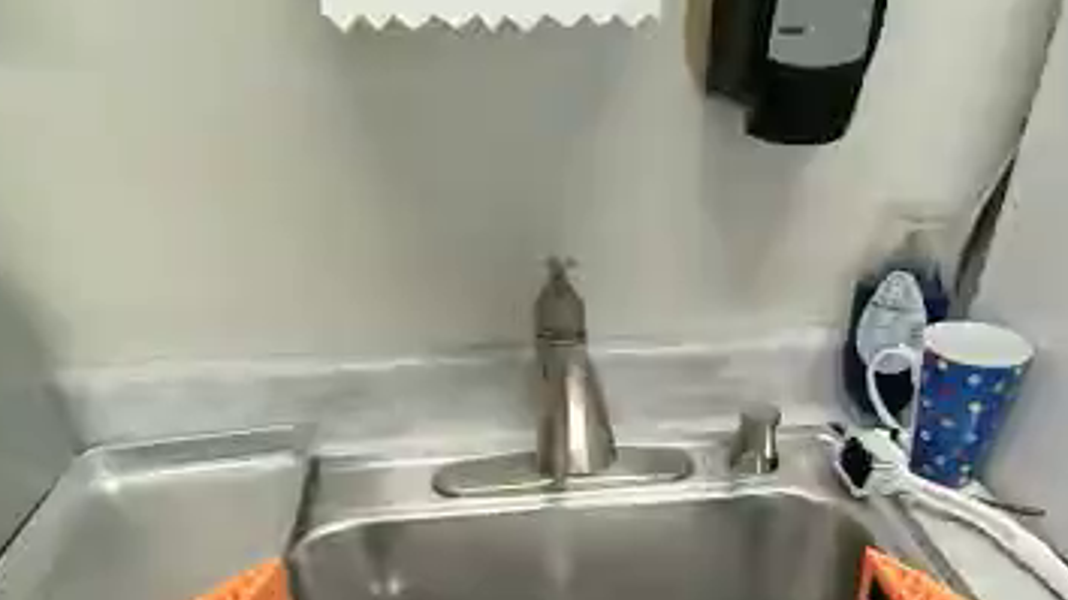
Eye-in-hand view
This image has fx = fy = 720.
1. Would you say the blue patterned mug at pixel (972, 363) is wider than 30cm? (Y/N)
N
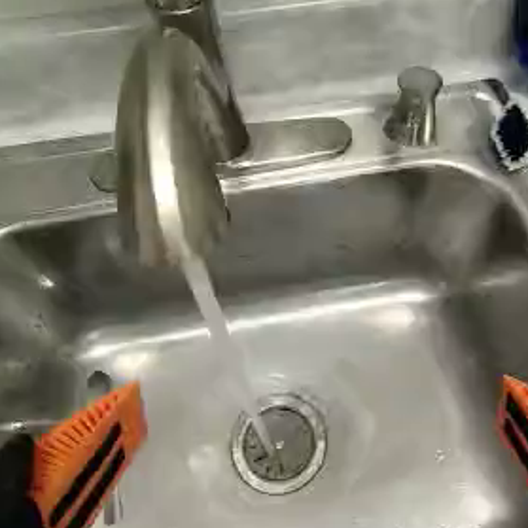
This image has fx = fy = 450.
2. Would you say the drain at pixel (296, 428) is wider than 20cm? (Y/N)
N
